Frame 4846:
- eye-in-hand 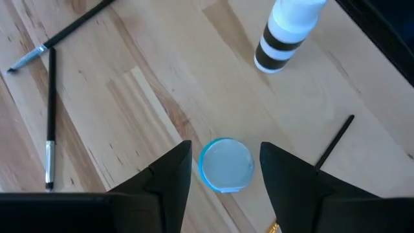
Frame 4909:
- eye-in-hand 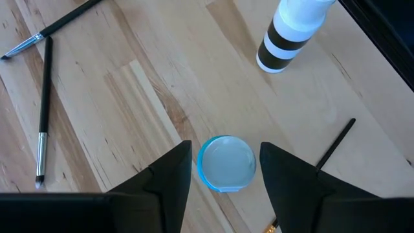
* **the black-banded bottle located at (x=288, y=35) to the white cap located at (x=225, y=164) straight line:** 11 cm.
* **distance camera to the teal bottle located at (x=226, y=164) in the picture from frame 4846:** 12 cm.
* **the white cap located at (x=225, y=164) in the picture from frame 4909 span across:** 3 cm.
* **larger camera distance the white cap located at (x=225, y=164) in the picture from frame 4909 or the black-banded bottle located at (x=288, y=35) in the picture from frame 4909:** The black-banded bottle.
